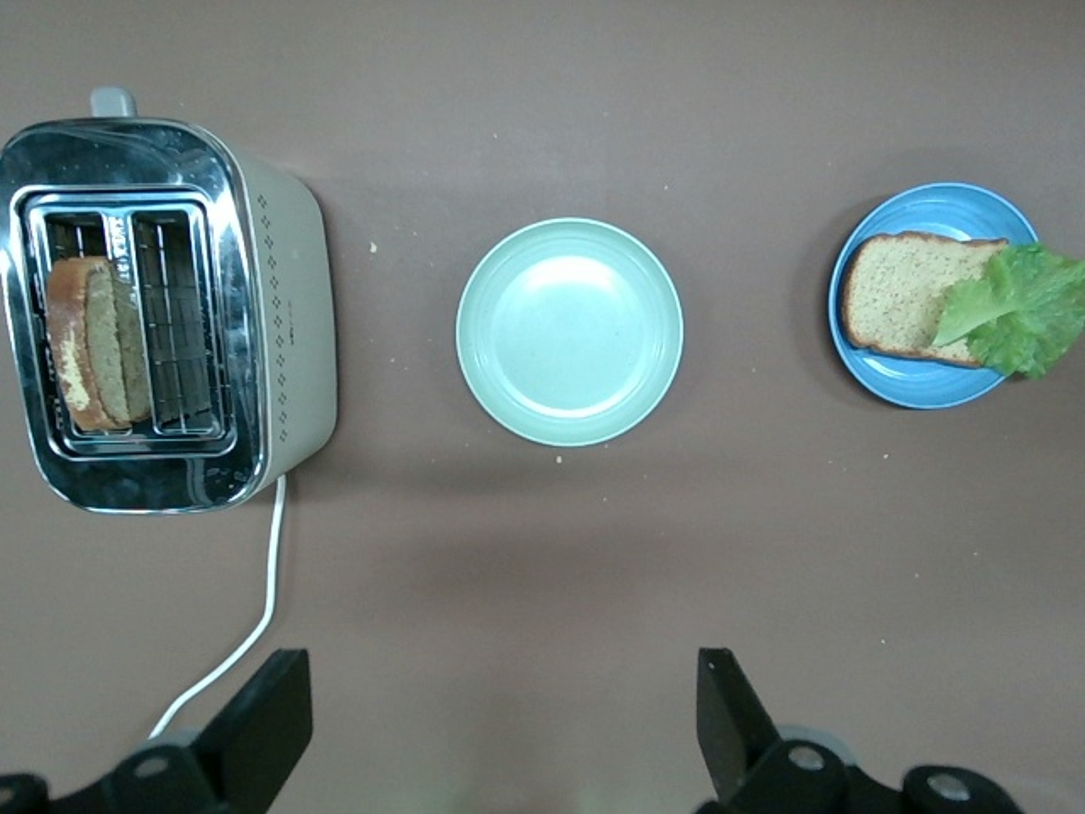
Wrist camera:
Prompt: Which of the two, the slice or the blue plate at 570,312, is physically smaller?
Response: The slice.

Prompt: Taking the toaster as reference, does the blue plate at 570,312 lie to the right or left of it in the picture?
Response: Right.

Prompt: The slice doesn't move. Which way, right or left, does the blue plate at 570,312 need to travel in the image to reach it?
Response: Left.

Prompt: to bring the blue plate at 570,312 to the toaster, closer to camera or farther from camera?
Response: Closer.

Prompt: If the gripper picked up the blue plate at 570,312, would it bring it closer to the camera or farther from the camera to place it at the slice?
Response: Closer.

